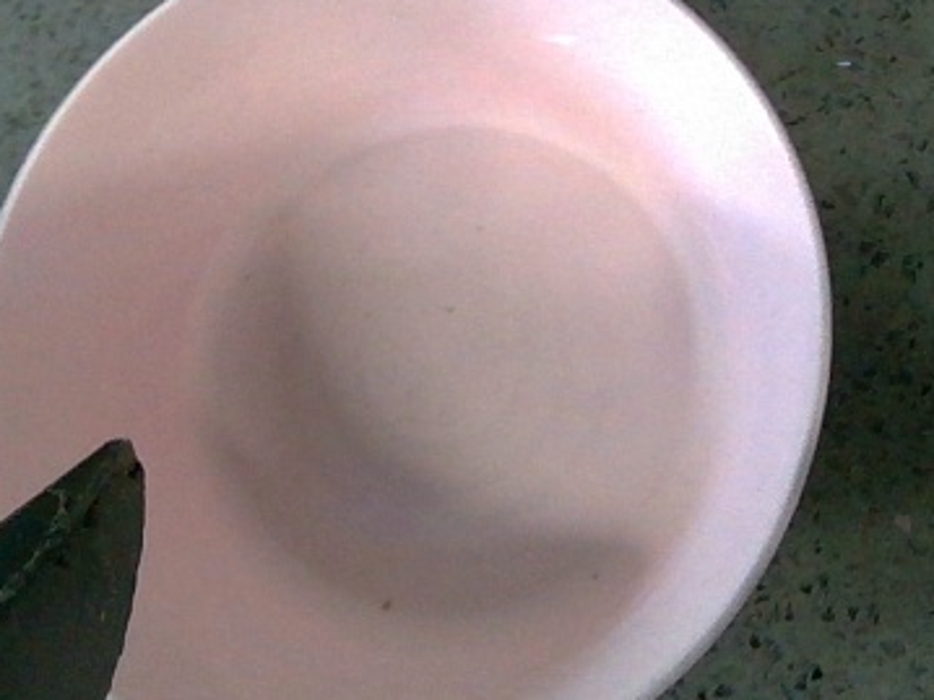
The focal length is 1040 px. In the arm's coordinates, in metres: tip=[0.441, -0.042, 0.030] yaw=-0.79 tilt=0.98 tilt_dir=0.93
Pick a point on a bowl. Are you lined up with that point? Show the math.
Bowl: pixel (412, 357)
Where the gripper would land if lowered straight down: (622, 563)
Offset right in the image: about -0.034 m
Offset up in the image: about 0.034 m
Image right, in the arm's axes = (cos(yaw), sin(yaw)) = (cos(-0.79), sin(-0.79)) = (0.704, -0.710)
Image up, in the arm's axes = (-sin(yaw), cos(yaw)) = (0.710, 0.704)
Move = offset right * image right + offset up * image up = -0.034 * (0.704, -0.710) + 0.034 * (0.710, 0.704) = (0.000, 0.048) m
New position = tip + move = (0.441, -0.042) + (0.000, 0.048) = (0.441, 0.006) m
Distance to move = sqrt(0.000^2 + 0.048^2) = 0.048 m
Lined up (within 0.02 m)? 0.048 >= 0.02, so no
